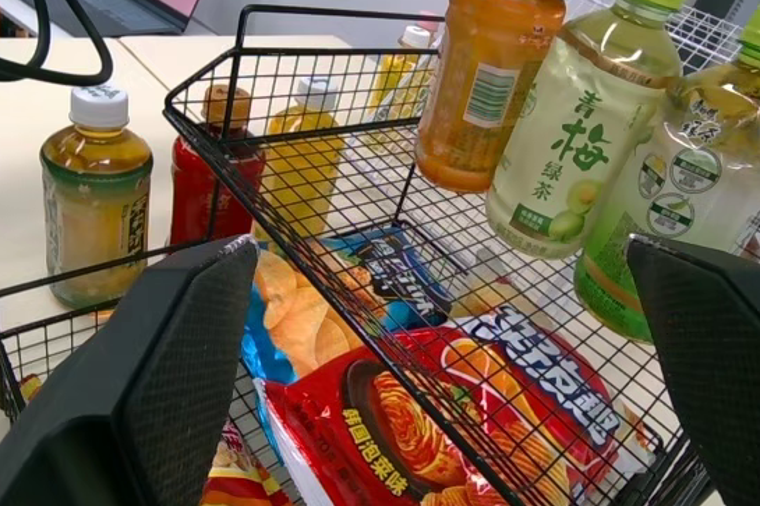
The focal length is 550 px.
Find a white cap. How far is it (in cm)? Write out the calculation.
Pixel: (98, 108)
Edges: (99, 87), (99, 127)
Apparent size = 127 - 87 = 40 px
Real size: about 2.3 cm
Depth = focal length * real size / apparent size = 550 * 2.3 / 40 = 31.6 cm
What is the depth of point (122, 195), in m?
0.316
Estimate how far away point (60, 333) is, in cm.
33.3
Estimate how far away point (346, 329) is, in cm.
30.8
